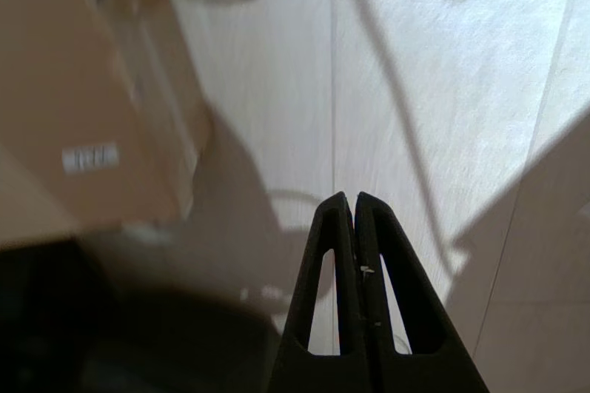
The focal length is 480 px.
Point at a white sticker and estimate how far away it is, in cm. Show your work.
Location: (85, 158)
Opposite edges: (62, 162), (119, 155)
Span in the image = √((119 − 62)² + (162 − 155)²) = 57 px
Physical span ≈ 4.0 cm
Depth = focal length × physical span ÷ span in the image = 480 × 4.0 ÷ 57 = 33.7 cm
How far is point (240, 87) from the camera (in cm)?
44.7
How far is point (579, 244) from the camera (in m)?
0.54
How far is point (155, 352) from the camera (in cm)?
43.4
